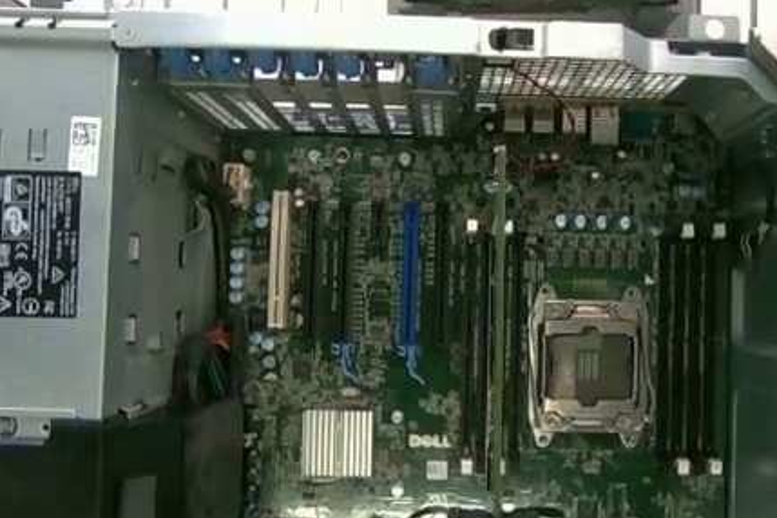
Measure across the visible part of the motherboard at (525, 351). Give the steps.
Physical span ≈ 31.2 cm
Opposite edges: (239, 351), (725, 351)
Apparent span = 725 − 239 = 486 px
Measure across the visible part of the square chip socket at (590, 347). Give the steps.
Physical span ≈ 8.3 cm
Opposite edges: (590, 301), (590, 431)
Apparent span = 431 − 301 = 130 px
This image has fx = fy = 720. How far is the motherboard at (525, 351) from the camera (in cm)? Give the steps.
Depth = focal length × physical span ÷ apparent span = 720 × 31.2 ÷ 486 = 46.2 cm
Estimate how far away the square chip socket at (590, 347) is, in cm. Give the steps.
Depth = focal length × physical span ÷ apparent span = 720 × 8.3 ÷ 130 = 46.0 cm
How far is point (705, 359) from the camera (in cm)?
46.1
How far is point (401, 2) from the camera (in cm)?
46.9
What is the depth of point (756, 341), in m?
0.434
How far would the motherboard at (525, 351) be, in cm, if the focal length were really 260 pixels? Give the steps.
Depth = focal length × physical span ÷ apparent span = 260 × 31.2 ÷ 486 = 16.7 cm
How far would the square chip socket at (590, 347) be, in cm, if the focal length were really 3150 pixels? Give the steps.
Depth = focal length × physical span ÷ apparent span = 3150 × 8.3 ÷ 130 = 201.1 cm
